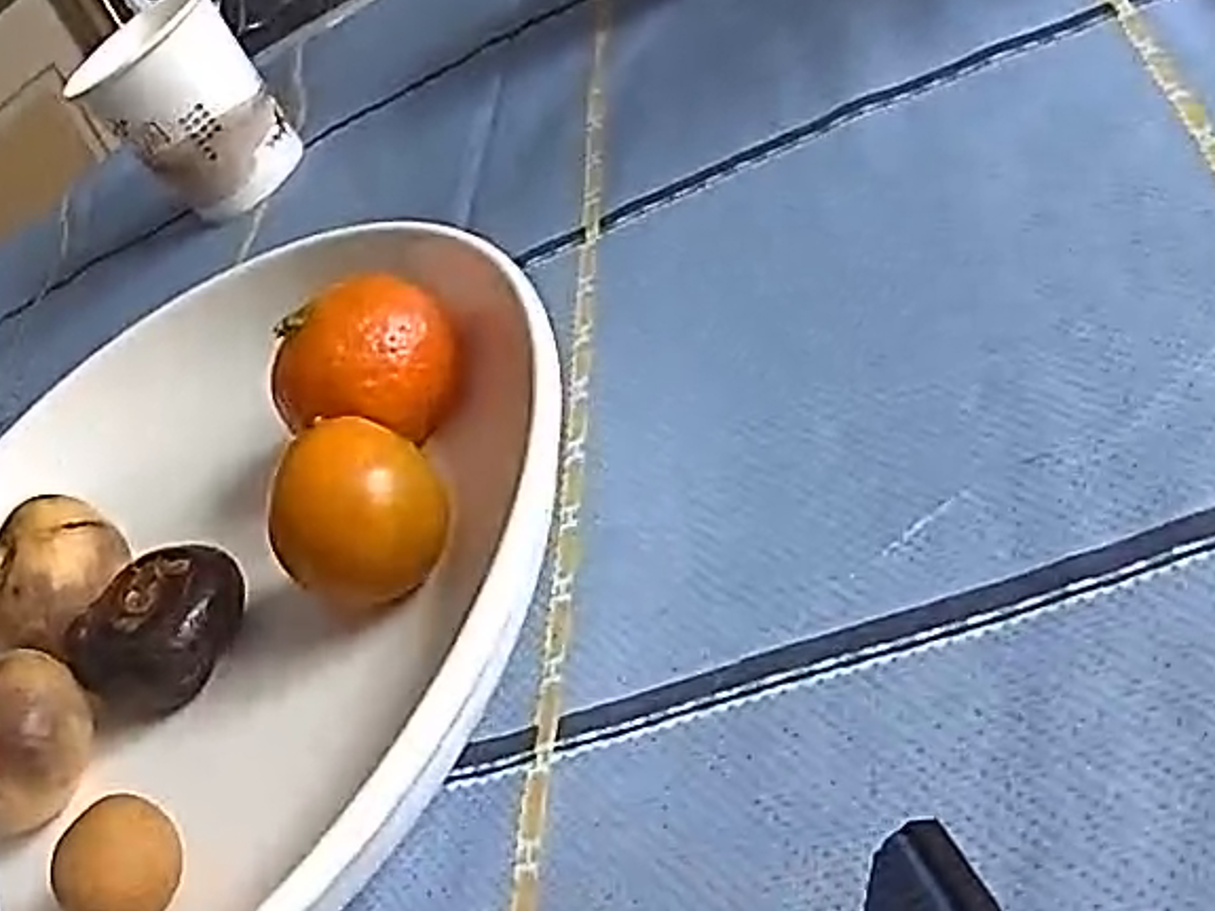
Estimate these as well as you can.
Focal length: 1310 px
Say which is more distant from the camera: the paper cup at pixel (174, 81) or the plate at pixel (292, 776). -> paper cup
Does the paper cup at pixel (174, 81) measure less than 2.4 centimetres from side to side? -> no
